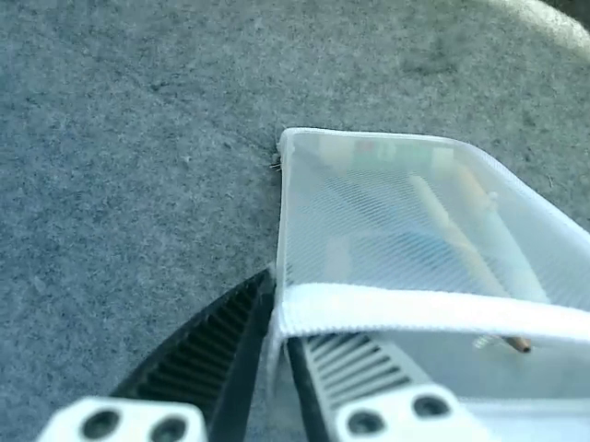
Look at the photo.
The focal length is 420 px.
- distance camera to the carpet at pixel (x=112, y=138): 27.3 cm.
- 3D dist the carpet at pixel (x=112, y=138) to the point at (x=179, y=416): 23.9 cm.
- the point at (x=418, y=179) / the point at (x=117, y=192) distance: 19.4 cm.
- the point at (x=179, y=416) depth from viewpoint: 7.4 cm.
